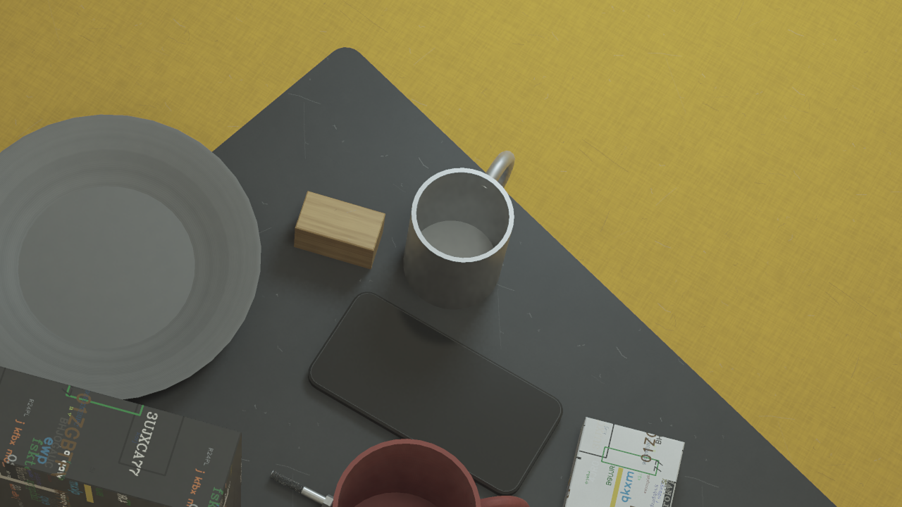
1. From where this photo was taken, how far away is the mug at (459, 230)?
5.5 ft
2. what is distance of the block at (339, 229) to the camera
5.3 ft
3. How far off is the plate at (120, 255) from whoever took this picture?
5.4 ft
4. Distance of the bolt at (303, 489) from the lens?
5.2 ft
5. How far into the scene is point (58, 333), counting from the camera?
5.3 ft
